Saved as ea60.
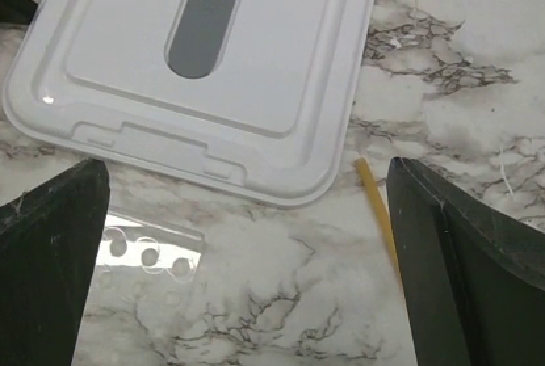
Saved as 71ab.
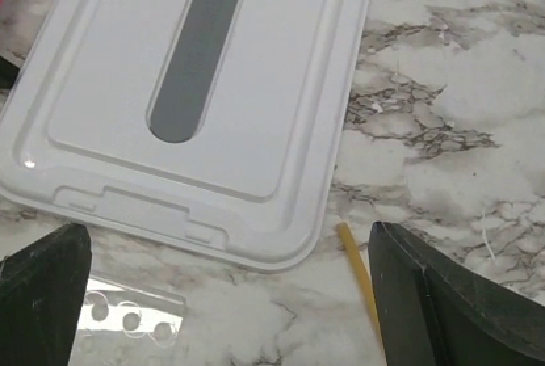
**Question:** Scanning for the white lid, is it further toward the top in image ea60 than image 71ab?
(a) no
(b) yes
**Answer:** (b)

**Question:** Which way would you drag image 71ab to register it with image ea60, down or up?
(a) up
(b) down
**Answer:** (a)

